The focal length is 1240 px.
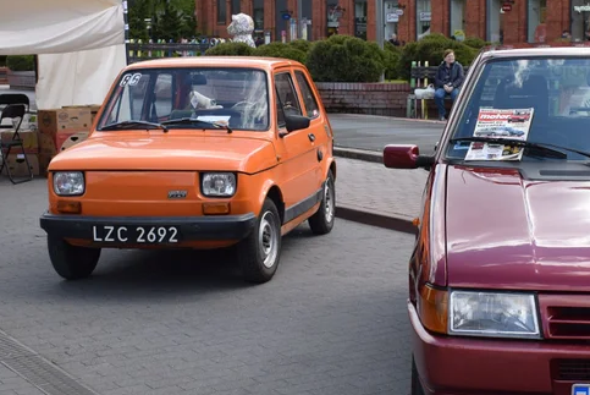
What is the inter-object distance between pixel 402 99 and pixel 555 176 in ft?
82.8

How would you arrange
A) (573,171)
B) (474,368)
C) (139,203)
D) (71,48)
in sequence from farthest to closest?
(71,48) → (139,203) → (573,171) → (474,368)

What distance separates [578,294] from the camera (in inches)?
171

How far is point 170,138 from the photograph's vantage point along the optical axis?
9.78 metres

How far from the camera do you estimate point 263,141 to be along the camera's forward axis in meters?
9.82

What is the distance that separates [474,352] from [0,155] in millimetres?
17047

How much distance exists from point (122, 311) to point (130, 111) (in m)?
2.22

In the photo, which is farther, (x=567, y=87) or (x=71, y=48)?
(x=71, y=48)

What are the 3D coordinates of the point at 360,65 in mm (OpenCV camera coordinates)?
(1704, -3405, 31955)

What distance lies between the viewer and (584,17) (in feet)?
185

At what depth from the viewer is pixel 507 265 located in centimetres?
447

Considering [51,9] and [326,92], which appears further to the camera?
[326,92]

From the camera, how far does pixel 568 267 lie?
4.43 meters

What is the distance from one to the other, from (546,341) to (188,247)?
16.7 ft

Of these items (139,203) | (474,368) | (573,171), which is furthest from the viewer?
(139,203)

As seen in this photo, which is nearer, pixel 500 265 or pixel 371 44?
pixel 500 265

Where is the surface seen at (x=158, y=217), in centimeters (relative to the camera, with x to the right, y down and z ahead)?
(-98, 14, 905)

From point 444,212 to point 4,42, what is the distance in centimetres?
1238

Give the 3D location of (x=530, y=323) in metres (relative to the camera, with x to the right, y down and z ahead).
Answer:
(0.84, 0.45, 4.37)

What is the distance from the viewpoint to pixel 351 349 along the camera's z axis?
24.2ft

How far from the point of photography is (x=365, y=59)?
105 ft

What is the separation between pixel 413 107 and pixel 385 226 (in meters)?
17.4

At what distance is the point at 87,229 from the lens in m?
9.14
